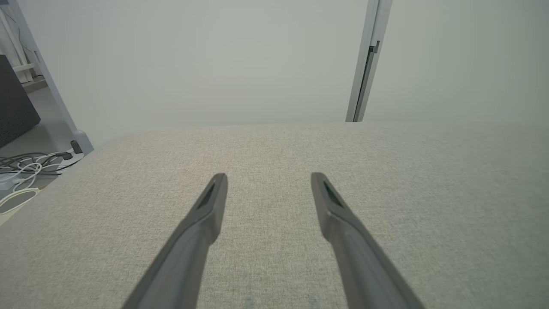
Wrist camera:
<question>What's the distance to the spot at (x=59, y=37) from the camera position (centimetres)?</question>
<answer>55.0 cm, roughly.</answer>
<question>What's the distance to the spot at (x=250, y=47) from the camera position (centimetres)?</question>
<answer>60.6 cm, roughly.</answer>
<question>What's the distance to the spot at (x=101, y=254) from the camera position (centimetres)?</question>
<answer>19.2 cm, roughly.</answer>
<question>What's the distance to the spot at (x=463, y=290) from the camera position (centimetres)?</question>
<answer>16.0 cm, roughly.</answer>
